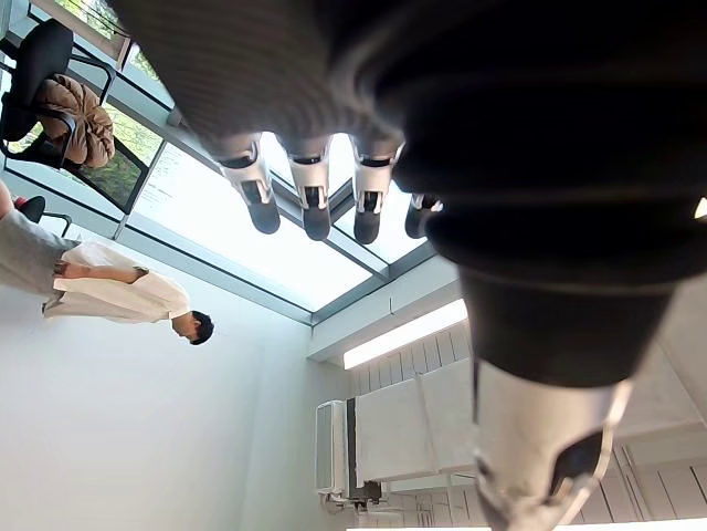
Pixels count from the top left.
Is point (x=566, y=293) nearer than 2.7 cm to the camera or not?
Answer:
no
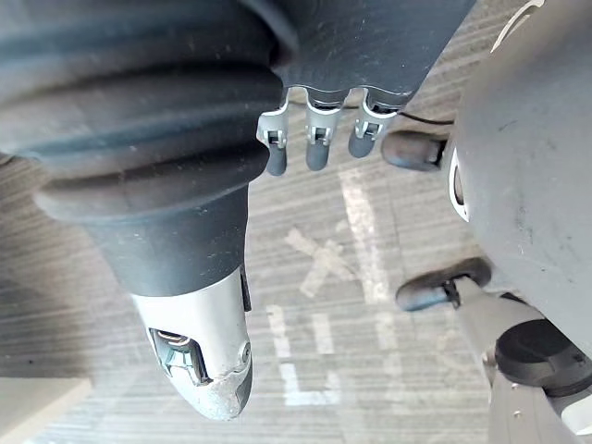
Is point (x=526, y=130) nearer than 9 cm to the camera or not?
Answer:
no
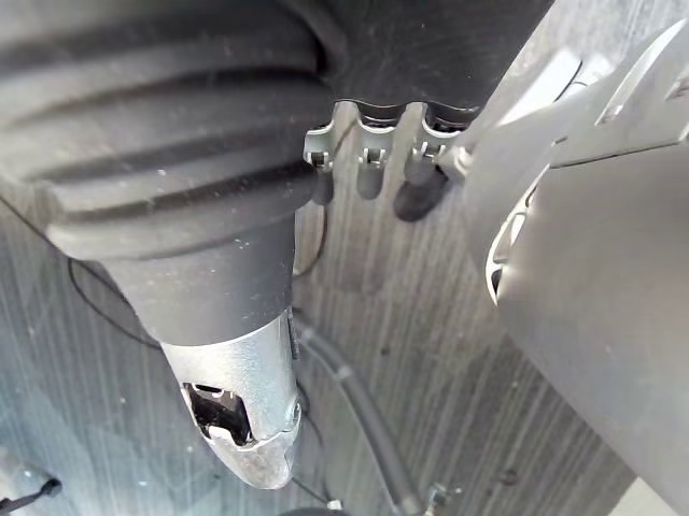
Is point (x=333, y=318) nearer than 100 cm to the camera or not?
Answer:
yes
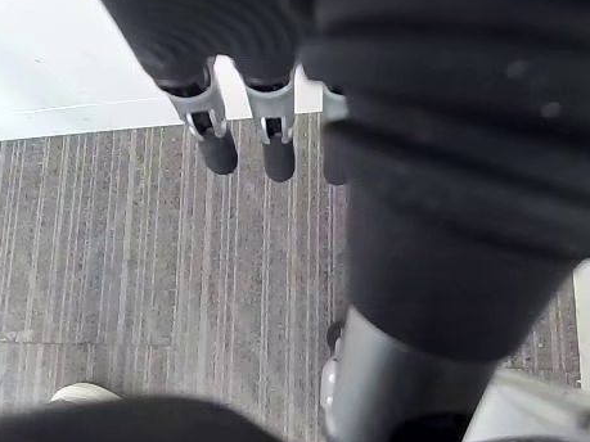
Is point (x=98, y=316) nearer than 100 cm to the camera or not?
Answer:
yes
